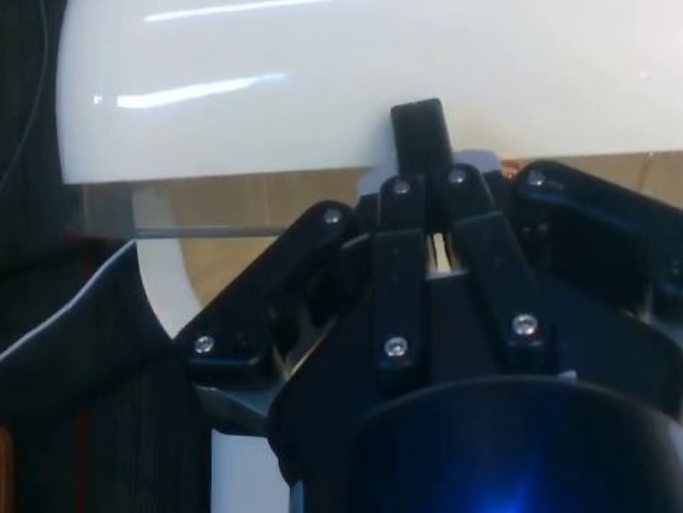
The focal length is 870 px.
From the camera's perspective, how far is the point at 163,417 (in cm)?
155.5

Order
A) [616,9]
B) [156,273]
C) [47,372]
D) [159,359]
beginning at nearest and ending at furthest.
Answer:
[616,9]
[156,273]
[159,359]
[47,372]

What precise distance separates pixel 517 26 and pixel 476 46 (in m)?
0.012

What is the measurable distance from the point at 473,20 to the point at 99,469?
1.532 metres

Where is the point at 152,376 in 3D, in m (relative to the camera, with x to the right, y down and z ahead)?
(-0.339, 0.215, 1.543)

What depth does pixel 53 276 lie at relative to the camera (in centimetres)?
151.1

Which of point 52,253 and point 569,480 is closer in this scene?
point 569,480

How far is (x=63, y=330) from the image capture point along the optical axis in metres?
1.553

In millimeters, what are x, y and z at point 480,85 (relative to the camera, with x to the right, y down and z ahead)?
(38, -47, 243)

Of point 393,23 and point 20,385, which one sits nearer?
point 393,23

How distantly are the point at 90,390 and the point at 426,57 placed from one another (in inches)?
26.65

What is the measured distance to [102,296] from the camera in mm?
1520

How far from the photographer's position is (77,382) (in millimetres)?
1577

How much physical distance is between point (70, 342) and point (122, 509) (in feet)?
1.103

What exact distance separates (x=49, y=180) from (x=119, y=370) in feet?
2.331

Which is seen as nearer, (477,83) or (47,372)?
(477,83)

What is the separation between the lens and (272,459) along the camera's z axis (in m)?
0.595

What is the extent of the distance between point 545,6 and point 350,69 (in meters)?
0.055

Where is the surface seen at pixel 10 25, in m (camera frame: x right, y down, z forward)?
(-0.565, -0.395, 1.483)

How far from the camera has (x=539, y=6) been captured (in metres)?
0.238

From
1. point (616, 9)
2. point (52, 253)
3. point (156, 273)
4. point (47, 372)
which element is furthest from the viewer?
point (47, 372)

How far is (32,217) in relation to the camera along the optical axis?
1527 mm

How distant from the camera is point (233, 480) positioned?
60.6 centimetres
